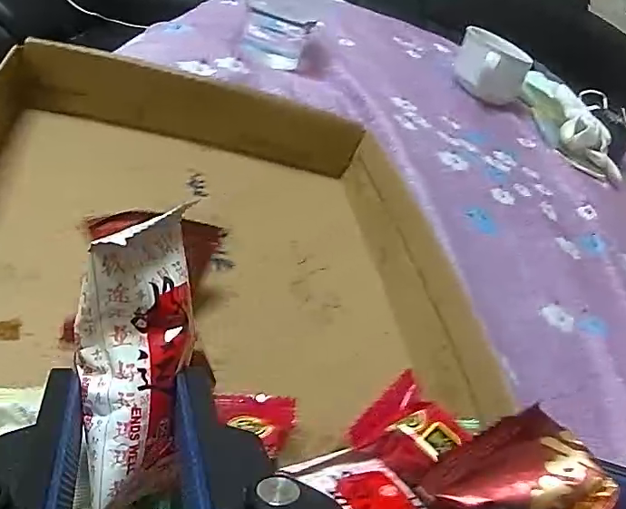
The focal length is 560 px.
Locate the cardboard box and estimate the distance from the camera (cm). (190, 99), 28.8 cm
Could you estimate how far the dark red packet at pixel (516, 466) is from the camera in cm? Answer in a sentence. The range from the camera to the dark red packet at pixel (516, 466) is 12.7 cm.
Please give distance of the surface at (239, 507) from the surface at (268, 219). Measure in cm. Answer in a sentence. Measured point to point, the surface at (239, 507) and the surface at (268, 219) are 20.3 cm apart.
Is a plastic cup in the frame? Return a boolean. True
